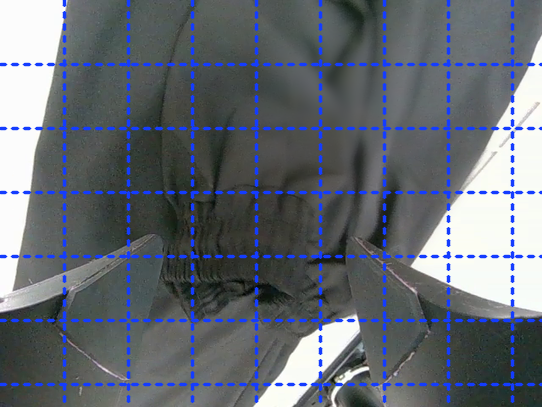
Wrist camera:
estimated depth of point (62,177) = 16.6 cm.
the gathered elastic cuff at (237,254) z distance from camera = 19.0 cm.
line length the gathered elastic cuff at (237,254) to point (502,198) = 33.1 cm.
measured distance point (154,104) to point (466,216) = 33.4 cm.
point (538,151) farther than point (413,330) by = 26.5 cm.
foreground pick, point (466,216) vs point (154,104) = Point (154,104).
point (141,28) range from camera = 14.9 cm.
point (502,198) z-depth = 36.4 cm.
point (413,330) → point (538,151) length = 37.5 cm.
